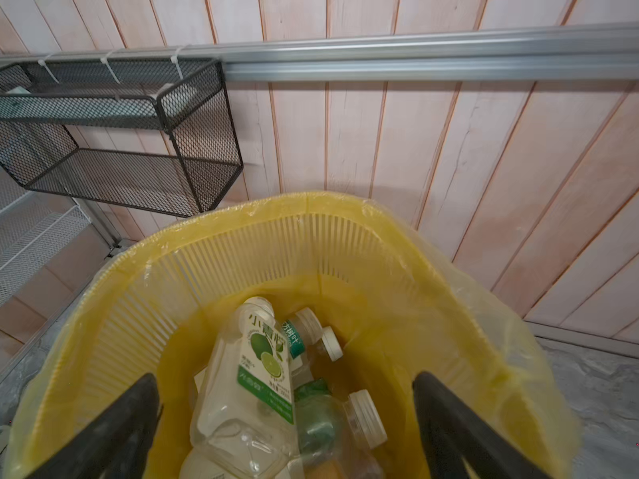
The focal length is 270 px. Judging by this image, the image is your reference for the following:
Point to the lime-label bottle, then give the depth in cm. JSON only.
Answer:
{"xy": [252, 373], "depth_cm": 20.9}

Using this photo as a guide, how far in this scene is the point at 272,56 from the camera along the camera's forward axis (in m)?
0.279

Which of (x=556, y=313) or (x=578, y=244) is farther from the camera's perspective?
(x=556, y=313)

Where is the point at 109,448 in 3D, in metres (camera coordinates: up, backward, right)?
(-0.050, -0.063, -0.054)

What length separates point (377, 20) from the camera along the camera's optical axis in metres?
0.279

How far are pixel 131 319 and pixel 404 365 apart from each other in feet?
0.759

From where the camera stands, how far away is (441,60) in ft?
0.855

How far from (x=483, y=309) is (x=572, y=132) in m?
0.274

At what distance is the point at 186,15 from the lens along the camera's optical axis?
29.8 centimetres

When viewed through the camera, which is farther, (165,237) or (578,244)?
(578,244)

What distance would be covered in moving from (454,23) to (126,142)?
50.7cm

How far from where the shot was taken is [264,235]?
255mm

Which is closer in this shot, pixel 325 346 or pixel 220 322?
pixel 220 322

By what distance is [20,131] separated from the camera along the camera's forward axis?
0.338m

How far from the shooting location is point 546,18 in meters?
0.262

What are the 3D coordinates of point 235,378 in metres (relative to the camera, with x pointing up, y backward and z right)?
(-0.098, -0.197, -0.065)

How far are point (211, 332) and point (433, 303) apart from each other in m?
0.239

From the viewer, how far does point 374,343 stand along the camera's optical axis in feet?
0.961
